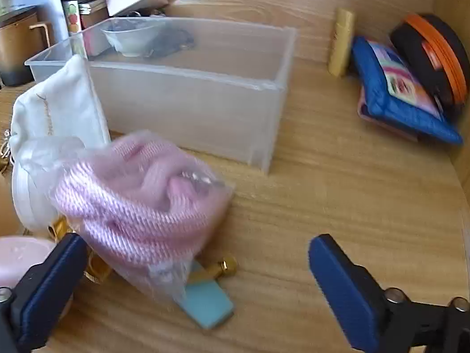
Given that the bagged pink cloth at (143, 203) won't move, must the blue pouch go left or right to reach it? left
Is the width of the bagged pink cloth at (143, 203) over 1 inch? yes
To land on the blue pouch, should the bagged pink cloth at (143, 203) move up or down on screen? up
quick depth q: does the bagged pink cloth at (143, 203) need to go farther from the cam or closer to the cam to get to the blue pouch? farther
